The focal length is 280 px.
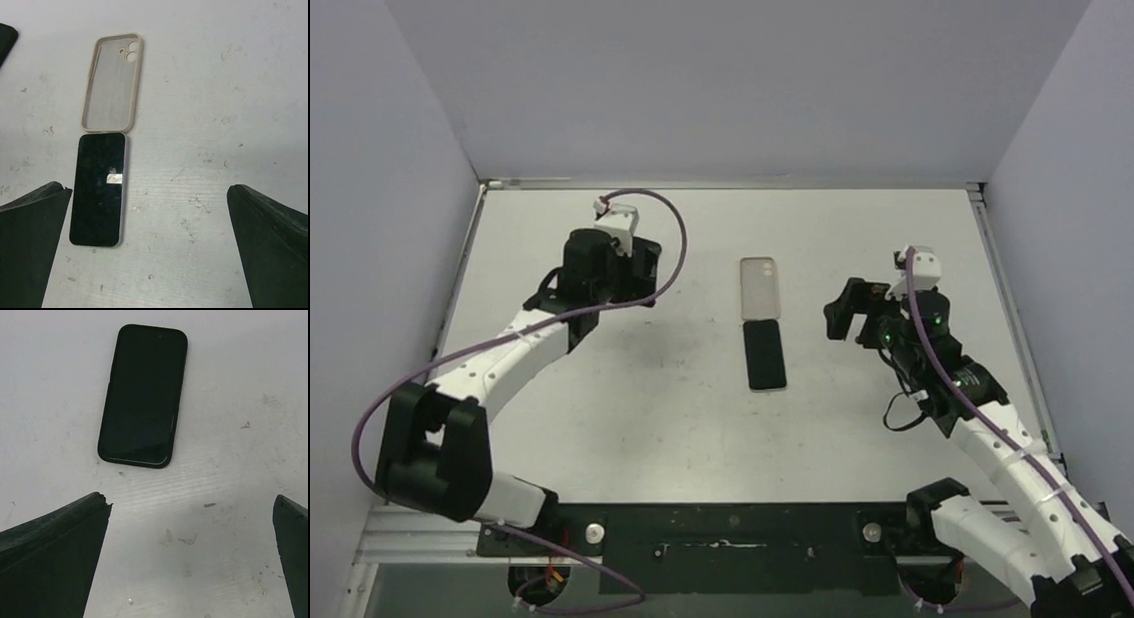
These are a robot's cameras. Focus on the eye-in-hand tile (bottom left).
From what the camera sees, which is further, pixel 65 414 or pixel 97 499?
pixel 65 414

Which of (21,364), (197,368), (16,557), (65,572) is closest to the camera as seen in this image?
(16,557)

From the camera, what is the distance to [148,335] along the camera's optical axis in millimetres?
302

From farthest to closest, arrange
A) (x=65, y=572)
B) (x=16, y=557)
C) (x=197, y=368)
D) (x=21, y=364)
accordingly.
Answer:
1. (x=21, y=364)
2. (x=197, y=368)
3. (x=65, y=572)
4. (x=16, y=557)

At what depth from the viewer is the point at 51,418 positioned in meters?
0.318

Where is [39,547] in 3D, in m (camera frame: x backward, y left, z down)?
(-0.093, 0.035, 0.026)

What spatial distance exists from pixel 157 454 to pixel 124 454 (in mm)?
33

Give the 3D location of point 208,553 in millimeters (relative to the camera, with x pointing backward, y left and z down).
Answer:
(-273, -55, 90)

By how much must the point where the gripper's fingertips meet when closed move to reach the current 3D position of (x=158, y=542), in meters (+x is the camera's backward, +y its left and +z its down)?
(-0.134, 0.013, 0.061)

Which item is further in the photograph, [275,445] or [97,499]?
[275,445]

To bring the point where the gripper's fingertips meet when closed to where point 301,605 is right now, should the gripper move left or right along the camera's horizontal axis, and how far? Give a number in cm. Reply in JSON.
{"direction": "right", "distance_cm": 3.7}

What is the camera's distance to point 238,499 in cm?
27.5

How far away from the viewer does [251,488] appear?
275mm

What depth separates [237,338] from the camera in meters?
0.299

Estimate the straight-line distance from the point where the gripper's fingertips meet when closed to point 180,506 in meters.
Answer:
0.138

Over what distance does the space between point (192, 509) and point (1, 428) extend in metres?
0.222

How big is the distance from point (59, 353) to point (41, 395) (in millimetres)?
51

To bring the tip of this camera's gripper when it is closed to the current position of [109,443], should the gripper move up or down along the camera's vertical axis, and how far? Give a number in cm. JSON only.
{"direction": "up", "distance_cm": 4.0}

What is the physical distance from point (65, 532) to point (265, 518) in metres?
0.218

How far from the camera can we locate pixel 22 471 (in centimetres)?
31.4

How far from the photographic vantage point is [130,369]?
300mm

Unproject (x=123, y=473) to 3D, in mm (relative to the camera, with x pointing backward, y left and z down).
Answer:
(-298, 30, 10)

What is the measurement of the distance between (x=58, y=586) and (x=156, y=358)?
25.1 cm

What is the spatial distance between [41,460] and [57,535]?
0.745ft

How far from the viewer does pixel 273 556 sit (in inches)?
10.35

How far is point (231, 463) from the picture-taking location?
0.281 m

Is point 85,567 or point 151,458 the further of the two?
point 151,458
